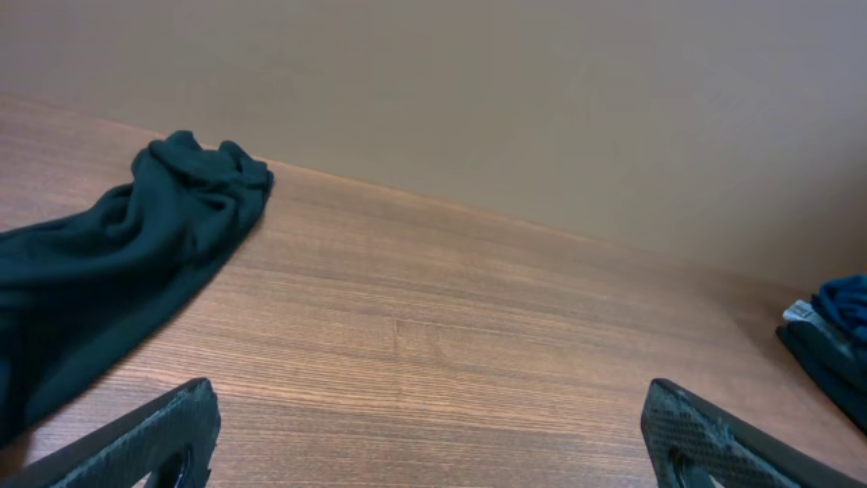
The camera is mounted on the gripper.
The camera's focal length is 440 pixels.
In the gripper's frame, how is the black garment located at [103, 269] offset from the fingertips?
20.9 centimeters to the left, 6.2 centimeters down and 16.9 centimeters forward.
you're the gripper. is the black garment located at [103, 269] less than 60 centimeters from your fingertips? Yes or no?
Yes.
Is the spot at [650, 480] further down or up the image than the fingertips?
Down.
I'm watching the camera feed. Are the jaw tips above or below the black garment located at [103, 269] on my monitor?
Below.
